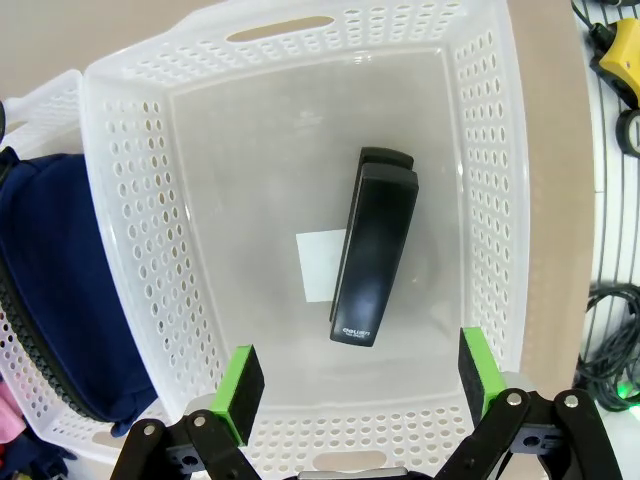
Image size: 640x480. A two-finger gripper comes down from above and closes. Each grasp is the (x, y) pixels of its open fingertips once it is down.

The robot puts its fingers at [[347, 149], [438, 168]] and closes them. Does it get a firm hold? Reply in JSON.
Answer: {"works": false, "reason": "off_balance"}

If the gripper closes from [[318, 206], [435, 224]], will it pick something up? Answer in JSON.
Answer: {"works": true}

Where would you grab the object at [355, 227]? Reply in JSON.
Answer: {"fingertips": [[327, 245], [410, 260]]}

